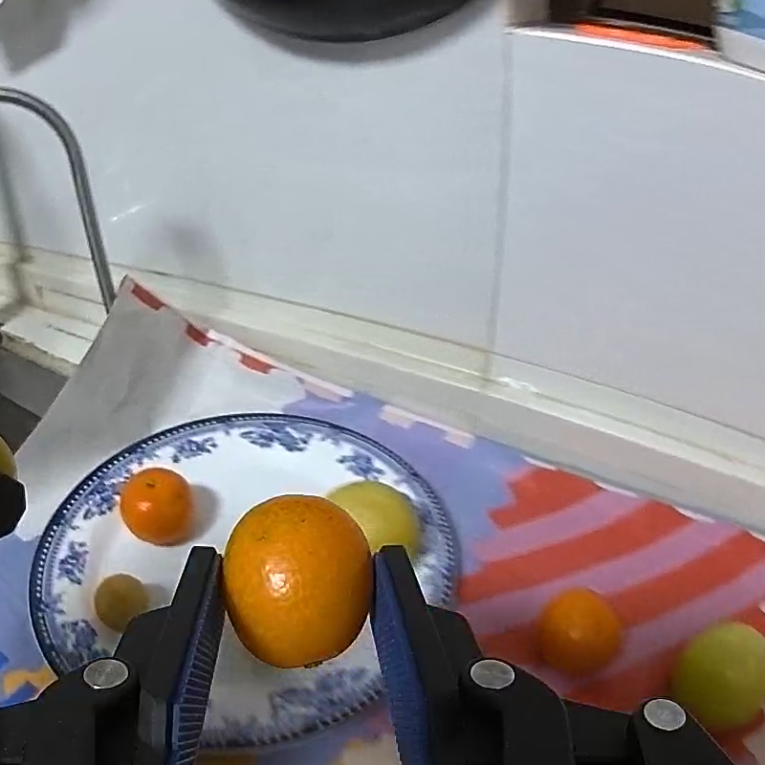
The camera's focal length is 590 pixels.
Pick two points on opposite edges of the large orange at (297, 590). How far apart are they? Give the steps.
Physical size ≈ 3.5 cm
Edge pixels: (297, 494), (297, 667)
Size in pixels = 667 − 494 = 173 px
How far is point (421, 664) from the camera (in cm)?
8.0
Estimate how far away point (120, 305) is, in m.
0.36
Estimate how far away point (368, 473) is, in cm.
33.5
